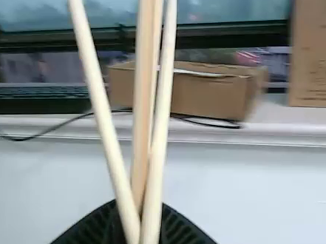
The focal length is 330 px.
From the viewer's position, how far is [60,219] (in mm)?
499

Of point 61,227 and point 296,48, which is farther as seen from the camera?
point 61,227

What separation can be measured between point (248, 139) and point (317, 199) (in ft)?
0.41

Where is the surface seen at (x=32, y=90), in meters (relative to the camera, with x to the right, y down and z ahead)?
(-0.187, -0.046, 0.481)

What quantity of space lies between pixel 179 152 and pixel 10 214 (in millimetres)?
294

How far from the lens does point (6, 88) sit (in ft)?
1.63

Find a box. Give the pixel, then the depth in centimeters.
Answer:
(187, 86), 38.5 centimeters

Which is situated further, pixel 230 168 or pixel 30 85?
pixel 30 85

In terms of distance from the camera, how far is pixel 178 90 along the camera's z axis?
0.39 meters

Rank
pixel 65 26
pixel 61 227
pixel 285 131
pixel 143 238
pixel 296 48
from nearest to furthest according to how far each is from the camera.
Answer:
pixel 143 238 < pixel 285 131 < pixel 296 48 < pixel 61 227 < pixel 65 26

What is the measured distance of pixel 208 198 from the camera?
1.450 ft

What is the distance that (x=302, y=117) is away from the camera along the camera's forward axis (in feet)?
1.25

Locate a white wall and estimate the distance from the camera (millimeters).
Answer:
[268, 209], 429 millimeters

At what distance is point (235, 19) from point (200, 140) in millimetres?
508

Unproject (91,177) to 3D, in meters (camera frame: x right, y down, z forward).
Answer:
(-0.102, 0.079, 0.469)

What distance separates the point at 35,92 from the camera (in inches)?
17.86

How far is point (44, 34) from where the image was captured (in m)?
0.92

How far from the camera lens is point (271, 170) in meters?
0.41

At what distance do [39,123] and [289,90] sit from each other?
31.9 centimetres
